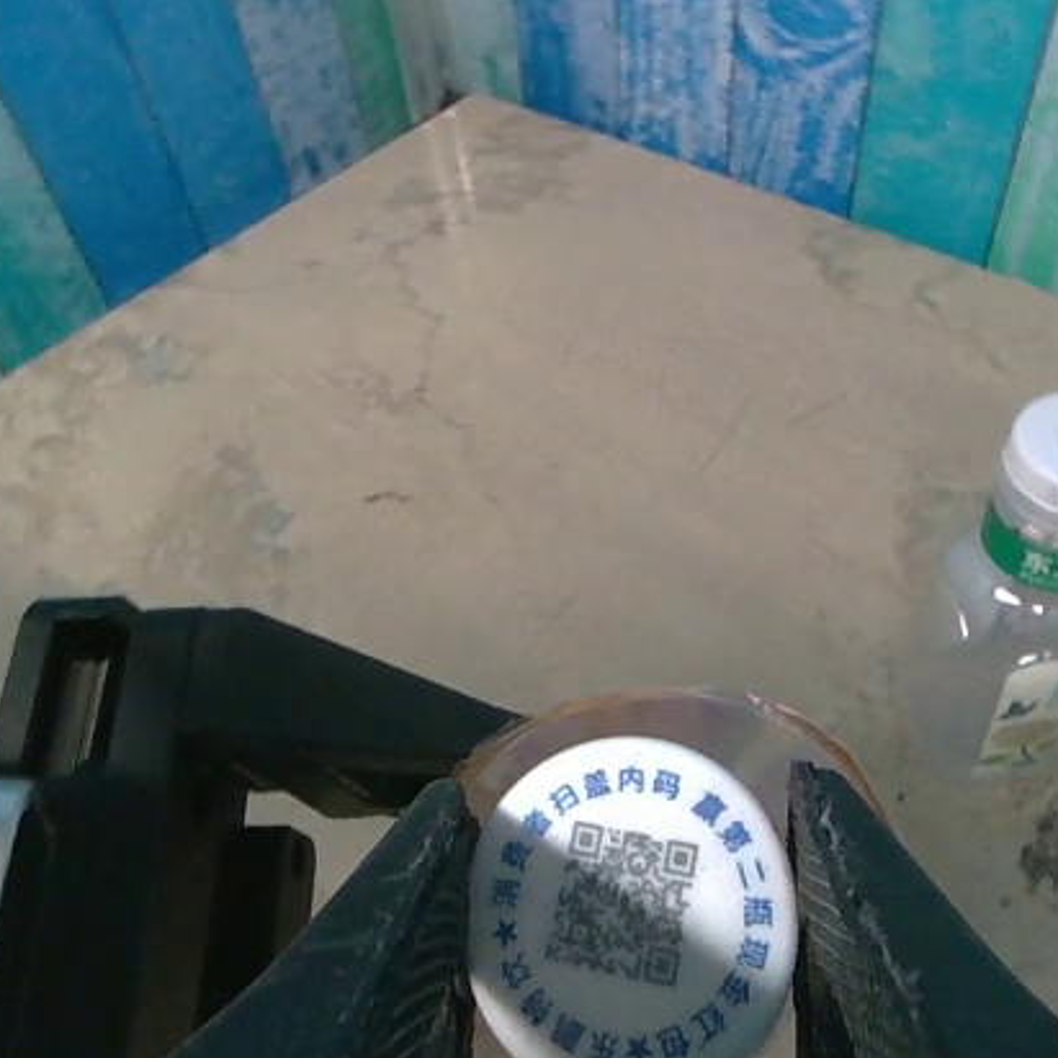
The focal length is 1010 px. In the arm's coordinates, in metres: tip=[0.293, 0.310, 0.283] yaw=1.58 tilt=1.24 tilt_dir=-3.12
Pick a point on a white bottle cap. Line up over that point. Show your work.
White bottle cap: at (634, 917)
Going straight down, the gripper lands at: (636, 829)
Offset right in the picture: about 0.000 m
Offset up in the picture: about -0.011 m
Picture right, in the arm's axes = (cos(yaw), sin(yaw)) = (cos(1.58), sin(1.58)) = (-0.009, 1.000)
Picture up, in the arm's axes = (-sin(yaw), cos(yaw)) = (-1.000, -0.009)
Move = offset right * picture right + offset up * picture up = 0.000 * (-0.009, 1.000) + (-0.011) * (-1.000, -0.009) = (0.011, 0.000) m
Goal = tip + move = (0.293, 0.310) + (0.011, 0.000) = (0.304, 0.310) m
Distance to move = sqrt(0.011^2 + 0.000^2) = 0.011 m
Lined up already (within 0.02 m)? 0.011 < 0.02, so yes
